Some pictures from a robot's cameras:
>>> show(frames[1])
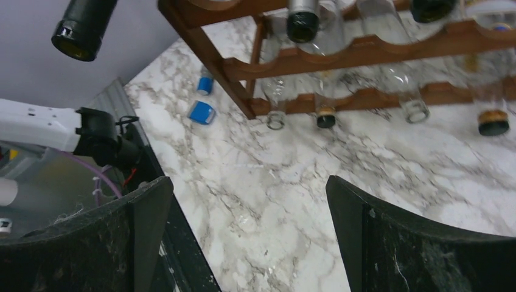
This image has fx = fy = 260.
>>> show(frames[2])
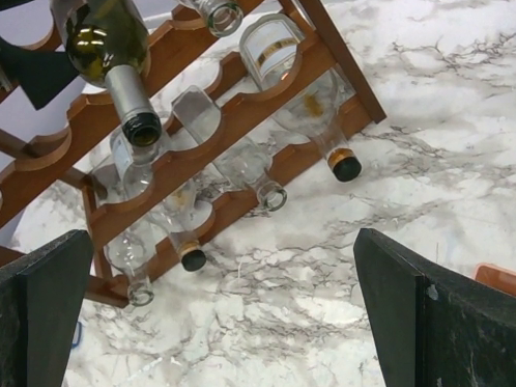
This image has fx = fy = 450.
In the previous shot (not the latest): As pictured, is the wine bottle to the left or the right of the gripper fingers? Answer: right
